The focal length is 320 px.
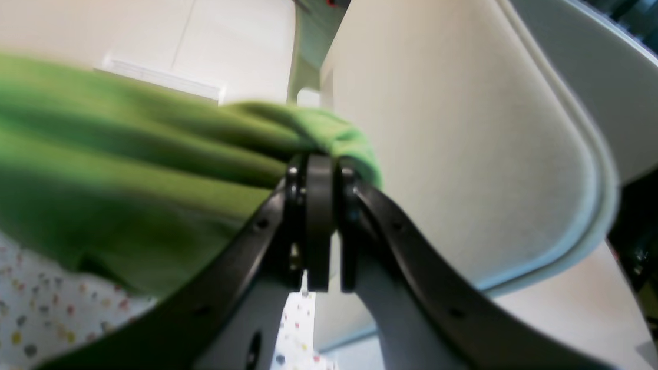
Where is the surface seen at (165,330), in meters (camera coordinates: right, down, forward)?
(-0.027, 0.024, 0.052)

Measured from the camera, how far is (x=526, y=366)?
48 mm

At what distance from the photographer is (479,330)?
0.177ft

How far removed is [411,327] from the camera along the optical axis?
65 millimetres

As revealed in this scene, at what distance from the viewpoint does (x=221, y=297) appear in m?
0.06

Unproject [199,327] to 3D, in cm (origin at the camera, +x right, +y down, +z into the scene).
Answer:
(-2.2, 2.4, 5.3)

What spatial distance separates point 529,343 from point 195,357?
53 millimetres

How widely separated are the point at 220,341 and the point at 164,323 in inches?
0.39

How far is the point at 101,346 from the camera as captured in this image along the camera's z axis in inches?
1.92

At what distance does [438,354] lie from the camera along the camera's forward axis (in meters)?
0.06

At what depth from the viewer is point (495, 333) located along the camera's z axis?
5.4 centimetres

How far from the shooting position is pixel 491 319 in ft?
0.18

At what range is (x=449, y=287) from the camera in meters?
0.06

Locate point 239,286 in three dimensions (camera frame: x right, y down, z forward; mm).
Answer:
(-18, 20, 64)
